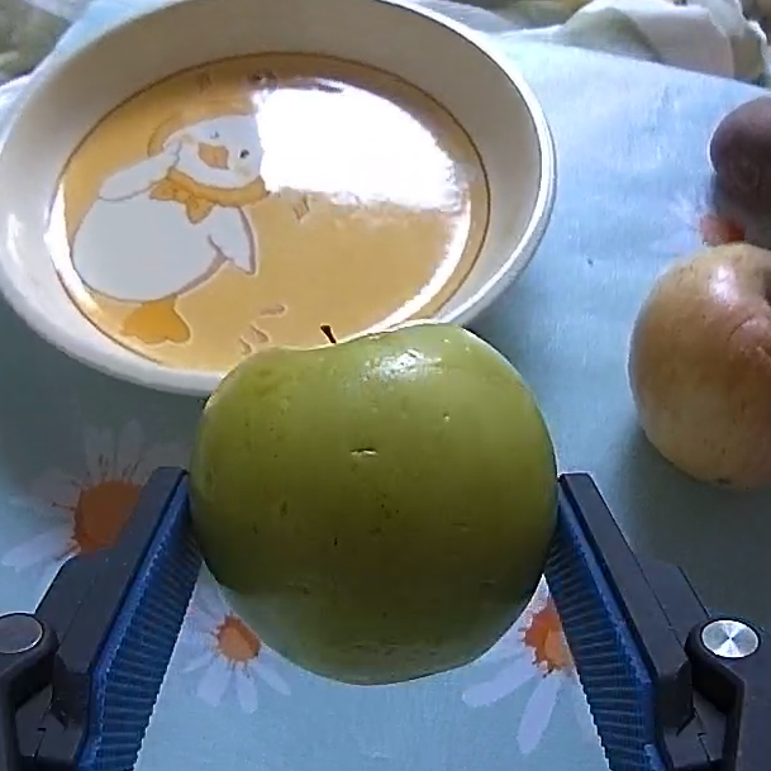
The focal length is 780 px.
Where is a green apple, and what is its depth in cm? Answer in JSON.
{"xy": [376, 481], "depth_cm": 9.4}
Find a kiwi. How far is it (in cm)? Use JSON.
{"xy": [770, 150], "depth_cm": 27.7}
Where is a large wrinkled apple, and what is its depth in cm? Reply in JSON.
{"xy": [748, 366], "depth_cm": 18.2}
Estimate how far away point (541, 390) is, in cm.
24.5
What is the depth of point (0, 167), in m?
0.253
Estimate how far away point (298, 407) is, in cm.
10.0
